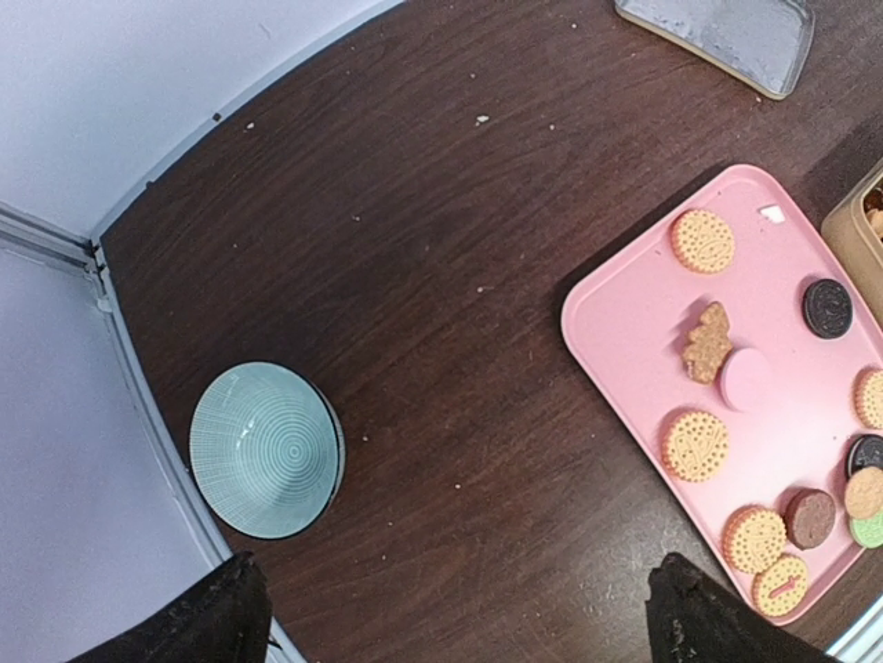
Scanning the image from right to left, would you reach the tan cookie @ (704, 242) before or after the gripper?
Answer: Before
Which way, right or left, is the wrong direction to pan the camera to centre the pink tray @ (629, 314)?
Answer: Left
